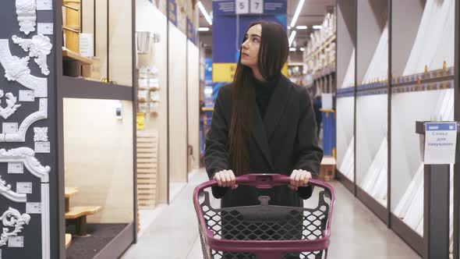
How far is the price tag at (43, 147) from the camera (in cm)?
297.7
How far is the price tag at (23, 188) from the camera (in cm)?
298.8
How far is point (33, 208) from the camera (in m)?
2.99
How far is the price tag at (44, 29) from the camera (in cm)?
291.0
